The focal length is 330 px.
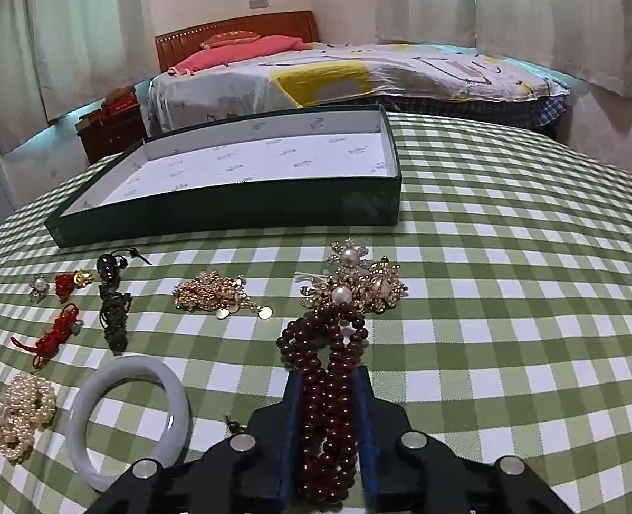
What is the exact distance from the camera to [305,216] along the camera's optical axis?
0.697ft

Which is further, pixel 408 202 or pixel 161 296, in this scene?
pixel 408 202

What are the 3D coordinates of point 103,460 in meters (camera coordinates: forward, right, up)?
(0.099, -0.097, -0.085)

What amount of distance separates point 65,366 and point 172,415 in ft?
0.32

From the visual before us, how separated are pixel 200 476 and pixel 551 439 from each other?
12.7 cm

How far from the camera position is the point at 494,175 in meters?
0.27

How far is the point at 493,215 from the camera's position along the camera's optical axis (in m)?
0.21

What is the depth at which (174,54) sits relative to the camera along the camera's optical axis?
190.4cm

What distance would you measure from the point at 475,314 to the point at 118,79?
8.464ft

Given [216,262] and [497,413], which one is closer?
[497,413]

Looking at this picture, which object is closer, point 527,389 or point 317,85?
point 527,389

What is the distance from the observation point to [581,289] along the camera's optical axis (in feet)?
0.48

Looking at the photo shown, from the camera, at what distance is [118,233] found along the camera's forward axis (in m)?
0.24

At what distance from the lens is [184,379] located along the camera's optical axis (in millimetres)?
133

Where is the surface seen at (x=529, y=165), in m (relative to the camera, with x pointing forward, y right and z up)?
(0.290, 0.231, 0.109)

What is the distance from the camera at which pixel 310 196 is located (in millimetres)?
201

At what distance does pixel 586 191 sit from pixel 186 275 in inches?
14.94
